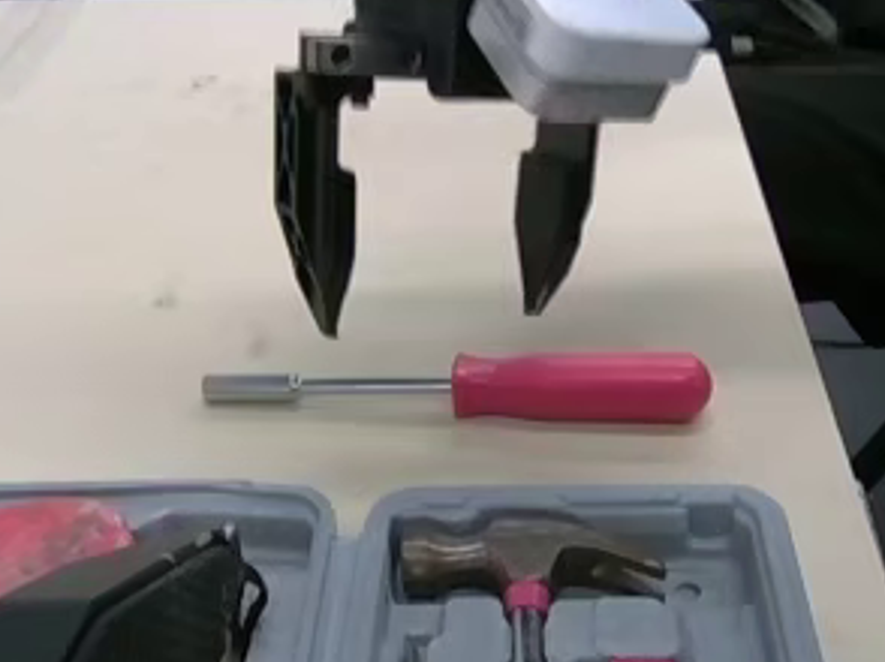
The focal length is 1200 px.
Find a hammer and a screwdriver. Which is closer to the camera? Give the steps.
Hammer: pixel (525, 558), depth: about 33.0 cm
Screwdriver: pixel (612, 386), depth: about 39.0 cm
Comparison: 33.0 < 39.0
Closer to the camera: hammer
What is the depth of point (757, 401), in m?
0.409
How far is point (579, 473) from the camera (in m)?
0.381
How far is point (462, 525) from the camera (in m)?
0.332
